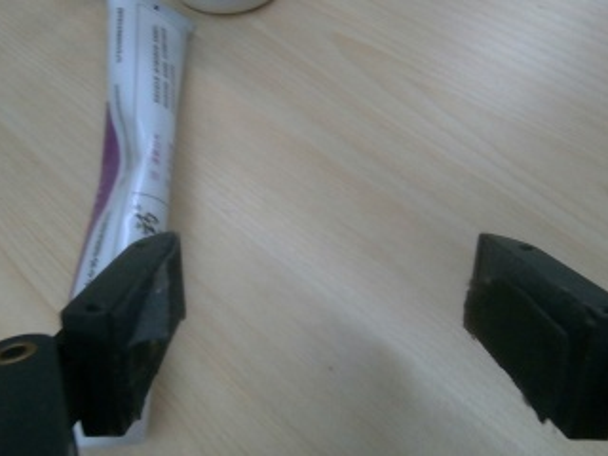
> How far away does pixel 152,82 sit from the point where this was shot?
It's about 16.1 centimeters away.
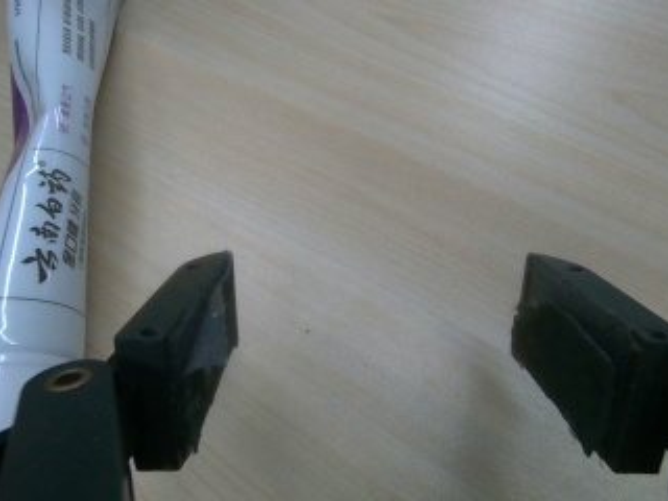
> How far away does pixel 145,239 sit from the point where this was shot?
It's about 14.6 centimeters away.
